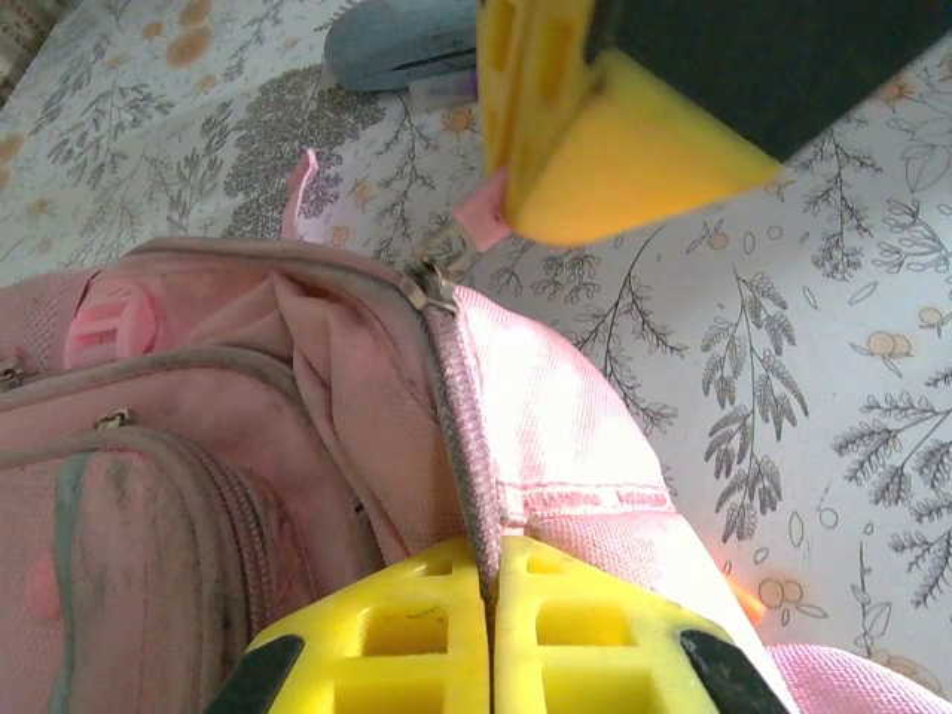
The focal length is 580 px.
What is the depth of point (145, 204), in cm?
36.3
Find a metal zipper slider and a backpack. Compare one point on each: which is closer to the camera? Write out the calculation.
Metal zipper slider: pixel (427, 283), depth ≈ 10.2 cm
Backpack: pixel (243, 427), depth ≈ 14.9 cm
Depths: 10.2 < 14.9
Answer: metal zipper slider
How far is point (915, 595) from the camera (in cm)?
17.9
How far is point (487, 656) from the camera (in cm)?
6.1
